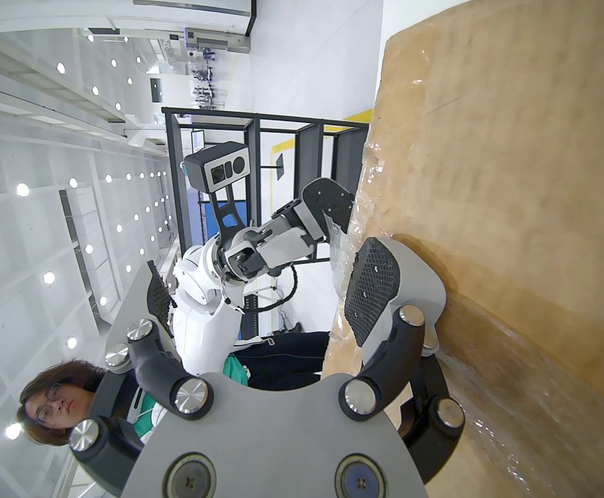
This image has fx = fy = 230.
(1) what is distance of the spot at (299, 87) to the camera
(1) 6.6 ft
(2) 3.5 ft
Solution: 1
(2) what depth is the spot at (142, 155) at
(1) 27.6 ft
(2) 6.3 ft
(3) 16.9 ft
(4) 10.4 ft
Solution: 3
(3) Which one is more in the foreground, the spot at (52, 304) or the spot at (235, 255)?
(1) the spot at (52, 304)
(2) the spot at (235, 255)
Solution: 2
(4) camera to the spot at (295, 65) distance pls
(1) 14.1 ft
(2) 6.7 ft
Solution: 2
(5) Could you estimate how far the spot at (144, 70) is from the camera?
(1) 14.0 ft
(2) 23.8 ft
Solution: 1
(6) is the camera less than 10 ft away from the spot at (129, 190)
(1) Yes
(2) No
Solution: 2
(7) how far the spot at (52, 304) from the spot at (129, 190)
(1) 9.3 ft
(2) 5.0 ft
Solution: 1
